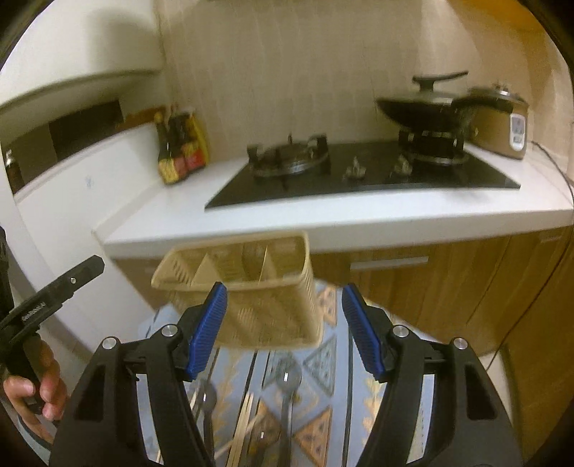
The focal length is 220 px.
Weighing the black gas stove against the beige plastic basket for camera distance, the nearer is the beige plastic basket.
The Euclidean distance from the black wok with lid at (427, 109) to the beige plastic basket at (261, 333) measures 53.8 cm.
